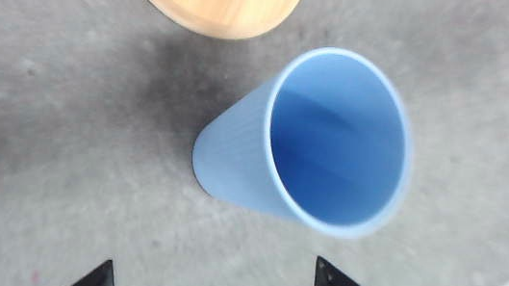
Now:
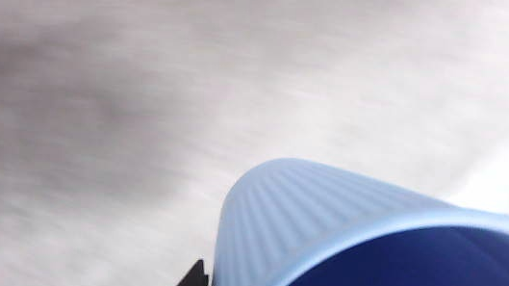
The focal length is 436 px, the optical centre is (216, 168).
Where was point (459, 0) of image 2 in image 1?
out of view
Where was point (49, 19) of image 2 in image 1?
[220, 76]
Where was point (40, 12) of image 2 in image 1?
[216, 71]
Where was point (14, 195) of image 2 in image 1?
[187, 187]
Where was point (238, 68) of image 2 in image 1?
hidden
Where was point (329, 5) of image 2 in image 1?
[415, 81]
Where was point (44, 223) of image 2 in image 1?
[202, 210]
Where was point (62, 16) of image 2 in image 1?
[228, 75]
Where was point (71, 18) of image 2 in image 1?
[233, 76]
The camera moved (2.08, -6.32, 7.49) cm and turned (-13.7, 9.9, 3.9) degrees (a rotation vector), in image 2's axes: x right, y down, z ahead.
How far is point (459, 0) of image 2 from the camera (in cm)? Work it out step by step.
Match in image 1: out of view, so can't triangulate
Estimated depth ≈ 38.2 cm
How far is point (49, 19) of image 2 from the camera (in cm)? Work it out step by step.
Match in image 1: (220, 76)
Lens distortion: small
Without the rotation = (220, 76) rotated by (13.7, -9.9, -3.9) degrees = (130, -41)
Disparity in x = 130 - 49 = 81 px
Pixels from centre = 130 - 216 = -86 px
Depth = (focal length · move right - pixels from centre · move ahead) / disparity = (436 · 2.08 - (-86) · 7.49) / 81 = (906.88 - (-644.14)) / 81 = 1551.02 / 81 = 19.1 cm
